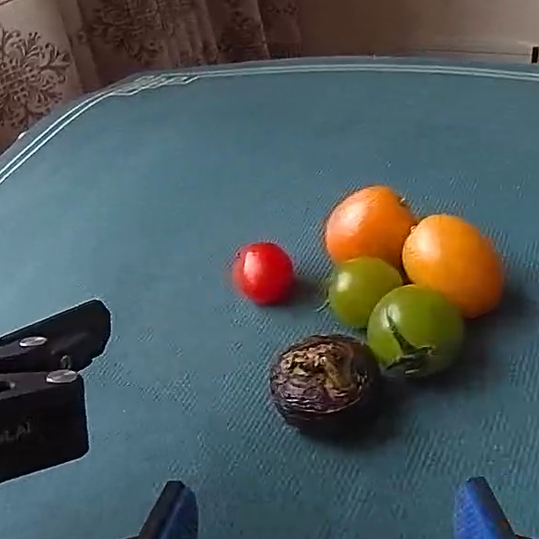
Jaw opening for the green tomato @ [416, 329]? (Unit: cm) Maybe 3.4cm.
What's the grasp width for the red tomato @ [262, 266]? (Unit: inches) Approximately 1.1in.
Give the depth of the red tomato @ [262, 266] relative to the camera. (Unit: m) Maybe 0.243m.
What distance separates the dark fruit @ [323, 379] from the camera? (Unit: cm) I'd estimate 19.1cm.
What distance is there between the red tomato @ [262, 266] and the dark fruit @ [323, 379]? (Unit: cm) Roughly 7.3cm in a straight line.
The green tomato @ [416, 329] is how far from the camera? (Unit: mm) It's about 194mm away.
